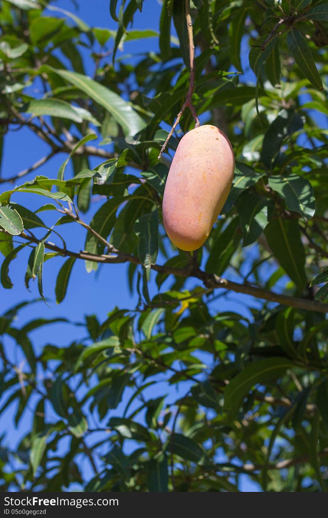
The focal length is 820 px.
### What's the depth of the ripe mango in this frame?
0.866 m

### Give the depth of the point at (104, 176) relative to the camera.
1.146 m

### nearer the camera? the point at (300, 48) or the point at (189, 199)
the point at (189, 199)

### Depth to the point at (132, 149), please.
1.215 m

